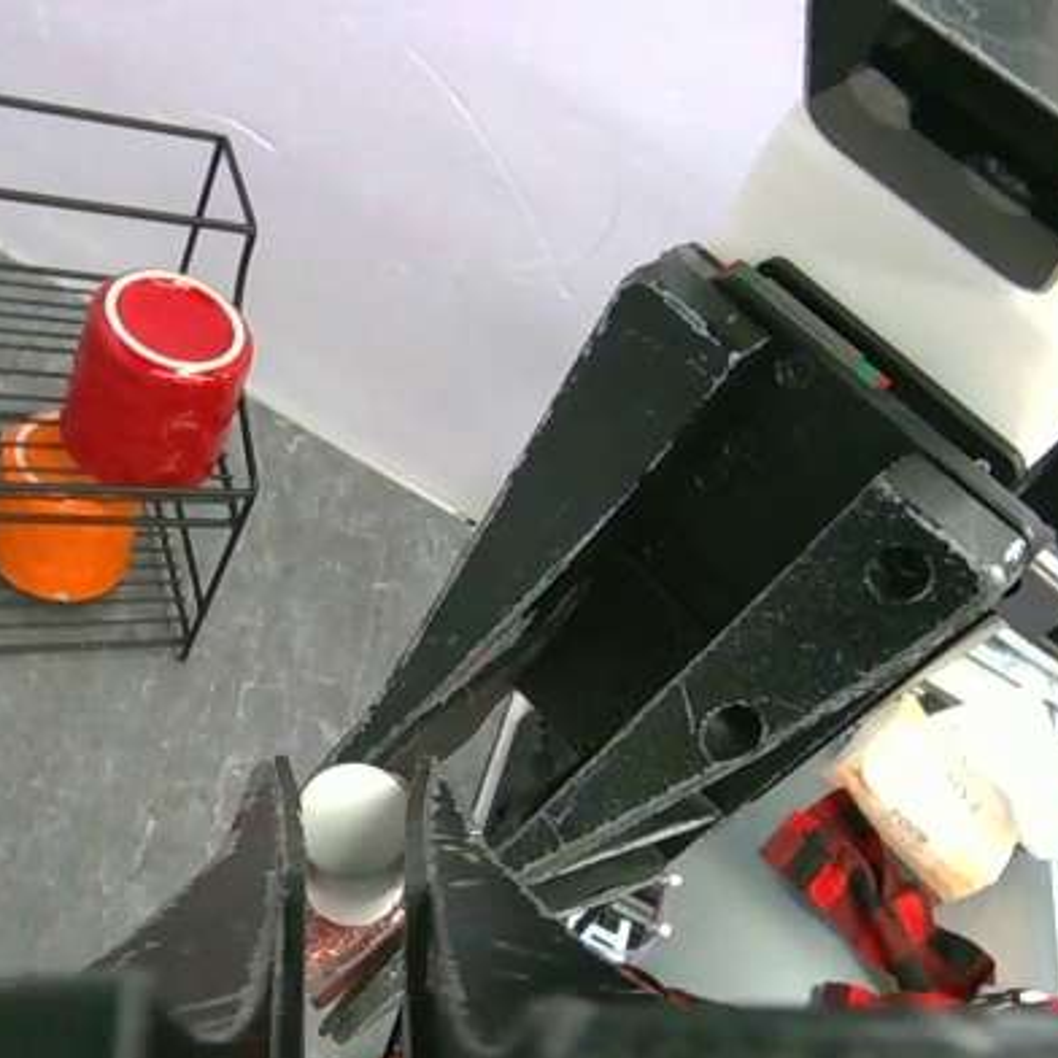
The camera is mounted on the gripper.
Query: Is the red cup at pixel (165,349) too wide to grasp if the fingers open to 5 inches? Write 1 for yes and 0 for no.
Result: 0
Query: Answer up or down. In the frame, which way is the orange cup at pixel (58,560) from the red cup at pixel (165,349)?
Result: down
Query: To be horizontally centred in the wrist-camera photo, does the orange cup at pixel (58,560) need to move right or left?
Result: right
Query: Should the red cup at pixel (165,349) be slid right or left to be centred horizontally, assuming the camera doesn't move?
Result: right
